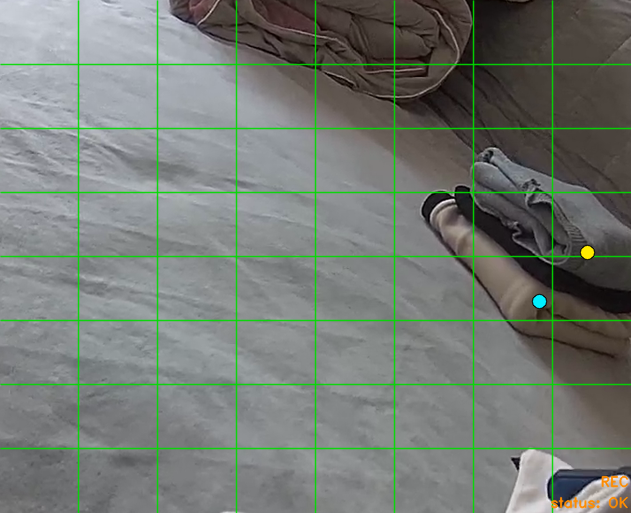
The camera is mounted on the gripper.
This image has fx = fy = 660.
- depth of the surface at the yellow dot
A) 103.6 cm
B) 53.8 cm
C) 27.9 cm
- B) 53.8 cm
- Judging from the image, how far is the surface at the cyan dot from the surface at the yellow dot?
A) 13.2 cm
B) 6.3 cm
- B) 6.3 cm
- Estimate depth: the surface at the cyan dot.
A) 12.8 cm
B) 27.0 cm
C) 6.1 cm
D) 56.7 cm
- D) 56.7 cm
